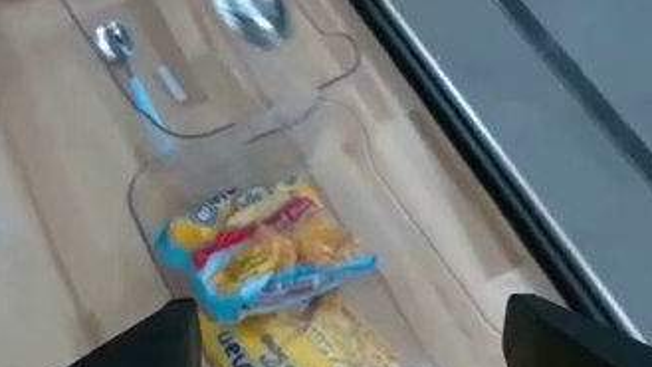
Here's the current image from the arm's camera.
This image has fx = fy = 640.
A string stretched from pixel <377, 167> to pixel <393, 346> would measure 0.160 metres.
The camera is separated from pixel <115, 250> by 0.480 metres.
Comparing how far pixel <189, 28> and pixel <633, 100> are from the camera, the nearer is pixel <189, 28>.
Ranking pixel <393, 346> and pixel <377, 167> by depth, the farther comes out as pixel <377, 167>.
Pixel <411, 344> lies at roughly 0.482 metres from the camera.
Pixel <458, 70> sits 1.892 metres from the camera.
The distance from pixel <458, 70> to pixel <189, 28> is 1.385 metres.
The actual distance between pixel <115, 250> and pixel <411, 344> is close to 0.233 metres.
